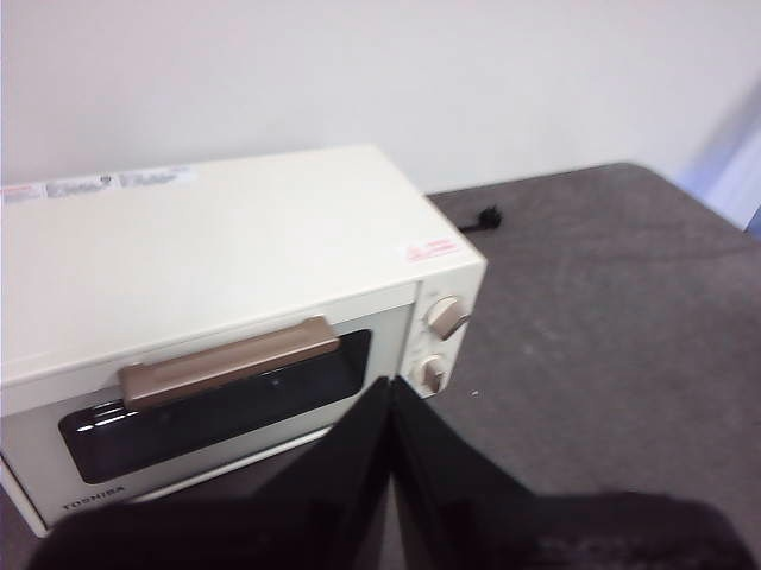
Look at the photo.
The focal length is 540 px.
1. Whats the length of the beige handle
0.13 metres
2. I'm wondering how far the oven @ (215,249) is from the beige handle @ (227,362).
0.10 metres
